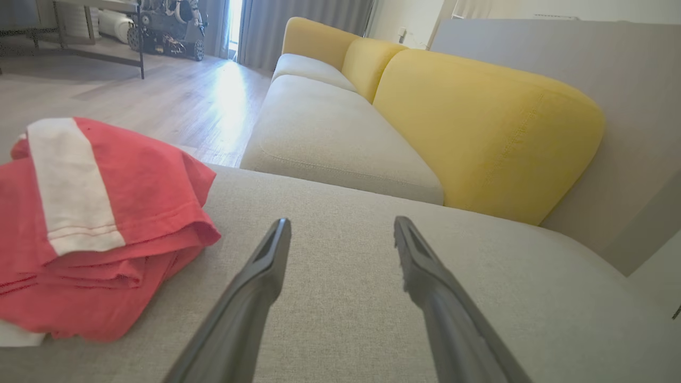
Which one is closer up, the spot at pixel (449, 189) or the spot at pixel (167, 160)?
The spot at pixel (167, 160).
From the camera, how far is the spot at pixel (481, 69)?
0.807 meters.
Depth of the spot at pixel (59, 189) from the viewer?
0.165 meters.
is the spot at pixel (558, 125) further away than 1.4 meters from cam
No.
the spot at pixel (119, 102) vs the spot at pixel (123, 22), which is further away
The spot at pixel (123, 22).
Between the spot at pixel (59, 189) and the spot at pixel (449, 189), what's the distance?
0.813 meters.
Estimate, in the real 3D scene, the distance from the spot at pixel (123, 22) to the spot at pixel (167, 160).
3.332 meters.
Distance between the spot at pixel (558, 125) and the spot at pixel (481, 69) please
0.319 meters.
